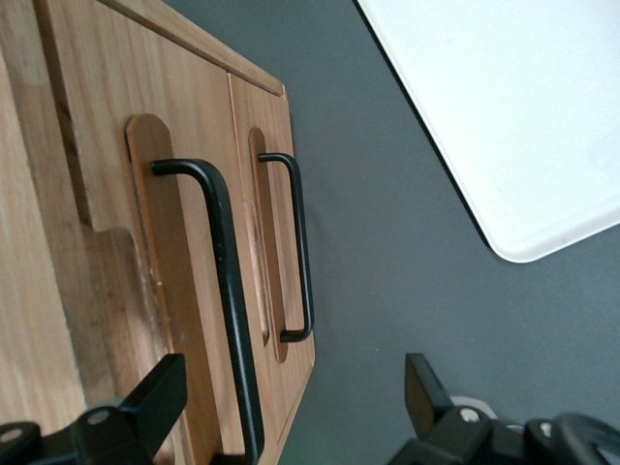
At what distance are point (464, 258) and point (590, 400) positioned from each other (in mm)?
223

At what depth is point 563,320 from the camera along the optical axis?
1.367ft

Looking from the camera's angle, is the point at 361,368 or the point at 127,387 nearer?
the point at 127,387

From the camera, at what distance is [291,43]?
16.33 inches

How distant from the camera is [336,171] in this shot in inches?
17.14

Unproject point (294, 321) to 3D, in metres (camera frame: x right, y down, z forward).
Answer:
(-0.020, 0.089, 0.379)

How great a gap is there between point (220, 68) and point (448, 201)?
0.277 m

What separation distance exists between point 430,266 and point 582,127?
0.685 feet

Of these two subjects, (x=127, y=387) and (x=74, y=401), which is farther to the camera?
(x=127, y=387)

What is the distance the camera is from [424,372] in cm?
12.1

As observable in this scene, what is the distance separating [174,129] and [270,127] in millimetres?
171

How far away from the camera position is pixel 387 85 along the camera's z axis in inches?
15.88

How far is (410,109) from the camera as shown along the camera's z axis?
1.325 feet

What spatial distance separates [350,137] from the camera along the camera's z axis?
423mm

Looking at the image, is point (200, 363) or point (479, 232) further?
point (479, 232)

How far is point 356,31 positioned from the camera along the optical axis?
1.306ft

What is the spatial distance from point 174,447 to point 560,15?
47.1 cm

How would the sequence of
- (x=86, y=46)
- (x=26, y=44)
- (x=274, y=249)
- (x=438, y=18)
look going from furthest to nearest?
(x=438, y=18) → (x=274, y=249) → (x=86, y=46) → (x=26, y=44)

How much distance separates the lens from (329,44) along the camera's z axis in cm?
40.7

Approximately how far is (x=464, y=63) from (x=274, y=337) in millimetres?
331

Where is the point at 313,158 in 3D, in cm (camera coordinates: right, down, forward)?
(-0.1, -8.7, 43.7)

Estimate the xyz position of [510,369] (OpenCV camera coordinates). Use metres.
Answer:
(0.233, 0.163, 0.441)

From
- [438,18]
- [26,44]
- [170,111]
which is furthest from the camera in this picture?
[438,18]
